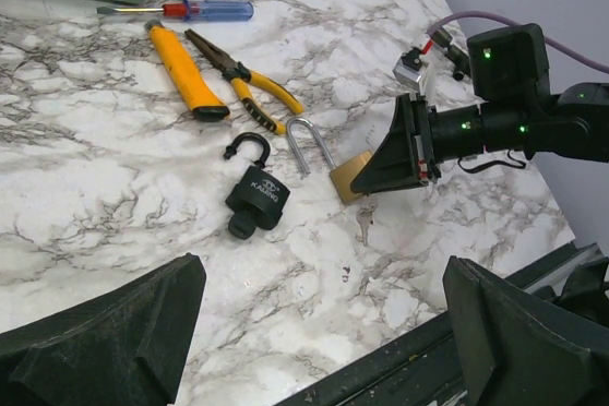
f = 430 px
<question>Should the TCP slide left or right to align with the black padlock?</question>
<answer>left</answer>
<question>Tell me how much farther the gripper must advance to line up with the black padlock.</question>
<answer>around 20.7 cm</answer>
